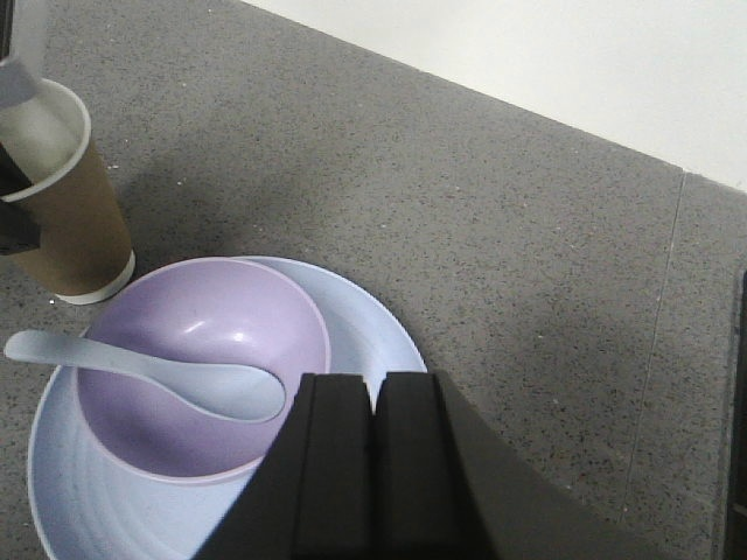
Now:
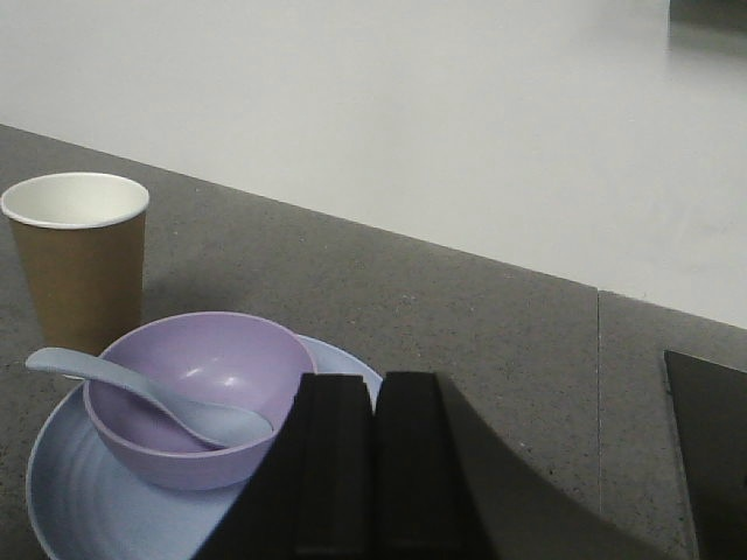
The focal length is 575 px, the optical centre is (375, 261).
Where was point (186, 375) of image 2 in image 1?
[191, 323]
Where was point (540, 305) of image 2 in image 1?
[609, 197]
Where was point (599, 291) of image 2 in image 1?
[684, 173]
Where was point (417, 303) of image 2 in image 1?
[461, 197]
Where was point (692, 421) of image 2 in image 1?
out of view
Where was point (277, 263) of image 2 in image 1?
[301, 133]
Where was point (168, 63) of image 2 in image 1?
out of view
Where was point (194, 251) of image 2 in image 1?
[205, 114]
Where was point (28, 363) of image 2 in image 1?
[5, 355]
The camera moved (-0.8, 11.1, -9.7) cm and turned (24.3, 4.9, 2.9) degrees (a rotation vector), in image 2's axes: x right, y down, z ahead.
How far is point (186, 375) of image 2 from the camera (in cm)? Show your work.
Match in image 1: (191, 323)
Lens distortion: small
Corrected for the turn = (191, 323) rotated by (-24.3, -4.9, -2.9) degrees = (111, 620)
Shift in y = 620 - 375 = 245 px
Pixels from centre = 620 - 261 = 359 px
Depth = (focal length * move down - pixels from centre * move ahead) / shift = (575 * 11.1 - 359 * (-9.7)) / 245 = (6382.5 - (-3482.3)) / 245 = 9864.8 / 245 = 40.3 cm
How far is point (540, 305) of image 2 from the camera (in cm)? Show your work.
Match in image 1: (609, 197)
Lens distortion: small
Corrected for the turn = (609, 197) rotated by (-24.3, -4.9, -2.9) degrees = (564, 434)
Shift in y = 434 - 305 = 129 px
Pixels from centre = 434 - 261 = 173 px
Depth = (focal length * move down - pixels from centre * move ahead) / shift = (575 * 11.1 - 173 * (-9.7)) / 129 = (6382.5 - (-1678.1)) / 129 = 8060.6 / 129 = 62.5 cm
